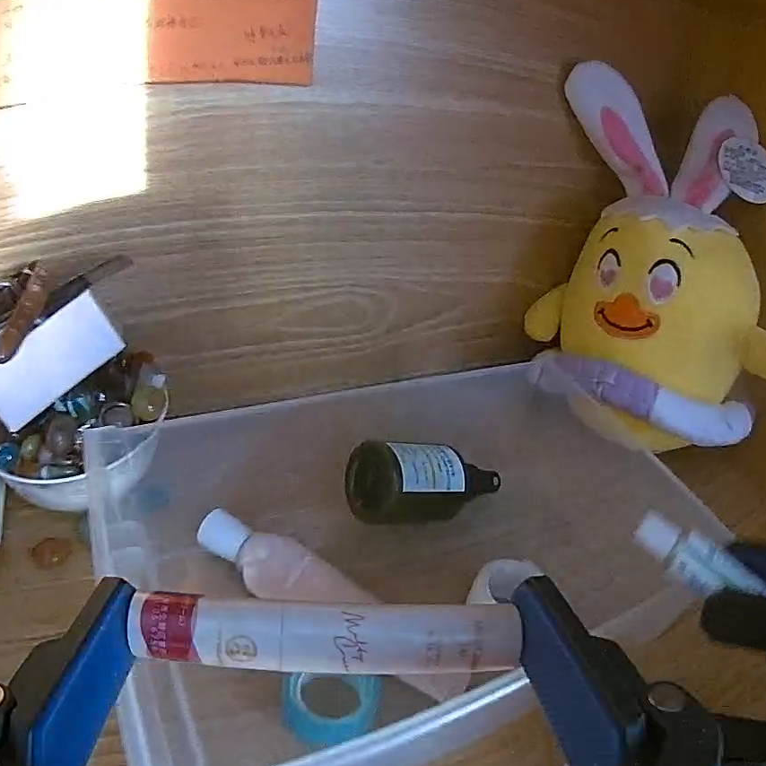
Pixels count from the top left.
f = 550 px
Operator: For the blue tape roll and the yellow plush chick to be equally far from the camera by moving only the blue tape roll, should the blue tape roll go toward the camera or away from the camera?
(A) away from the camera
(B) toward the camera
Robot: A
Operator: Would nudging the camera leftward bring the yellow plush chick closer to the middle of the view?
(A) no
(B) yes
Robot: A
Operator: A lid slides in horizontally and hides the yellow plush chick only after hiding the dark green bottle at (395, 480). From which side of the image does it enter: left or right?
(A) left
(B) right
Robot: A
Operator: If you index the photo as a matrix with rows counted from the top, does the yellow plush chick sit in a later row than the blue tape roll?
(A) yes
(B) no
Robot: B
